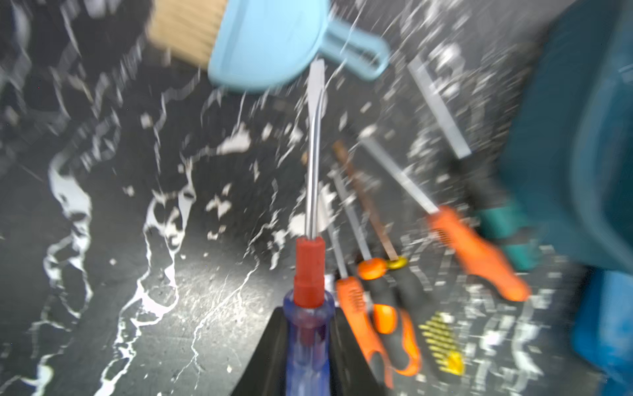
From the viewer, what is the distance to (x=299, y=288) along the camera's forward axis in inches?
3.12

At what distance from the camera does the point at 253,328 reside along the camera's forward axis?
0.155m

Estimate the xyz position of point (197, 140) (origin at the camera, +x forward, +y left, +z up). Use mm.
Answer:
(146, 74, 33)

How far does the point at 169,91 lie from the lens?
14.2cm

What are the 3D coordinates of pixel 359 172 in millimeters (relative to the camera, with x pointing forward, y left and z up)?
(174, -39, 16)

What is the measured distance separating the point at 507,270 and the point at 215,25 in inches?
10.63

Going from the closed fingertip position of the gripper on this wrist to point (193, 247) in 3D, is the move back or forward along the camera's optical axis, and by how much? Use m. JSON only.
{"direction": "forward", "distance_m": 0.051}

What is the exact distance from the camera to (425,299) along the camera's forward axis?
16.4 cm

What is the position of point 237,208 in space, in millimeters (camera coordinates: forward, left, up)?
(152, 50, -9)

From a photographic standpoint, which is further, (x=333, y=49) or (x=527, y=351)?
(x=527, y=351)

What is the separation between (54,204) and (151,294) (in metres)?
0.073

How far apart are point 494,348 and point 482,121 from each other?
0.200 meters

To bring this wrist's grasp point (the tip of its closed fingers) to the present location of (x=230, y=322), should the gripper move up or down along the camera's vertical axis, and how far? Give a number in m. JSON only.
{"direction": "down", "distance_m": 0.032}

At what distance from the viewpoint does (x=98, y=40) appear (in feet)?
0.437

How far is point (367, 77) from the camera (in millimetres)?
175

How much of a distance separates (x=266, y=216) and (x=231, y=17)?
124 mm

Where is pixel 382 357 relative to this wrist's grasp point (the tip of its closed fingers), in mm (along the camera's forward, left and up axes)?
(59, -51, -56)

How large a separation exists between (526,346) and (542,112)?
20.8 centimetres

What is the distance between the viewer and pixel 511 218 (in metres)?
0.174

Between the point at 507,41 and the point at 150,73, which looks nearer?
the point at 150,73

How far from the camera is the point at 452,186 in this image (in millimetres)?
196

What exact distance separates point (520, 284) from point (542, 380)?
5.47 inches

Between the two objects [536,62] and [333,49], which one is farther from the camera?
[536,62]

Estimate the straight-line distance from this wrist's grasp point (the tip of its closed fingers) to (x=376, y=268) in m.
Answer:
0.081

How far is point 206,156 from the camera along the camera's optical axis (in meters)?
0.148
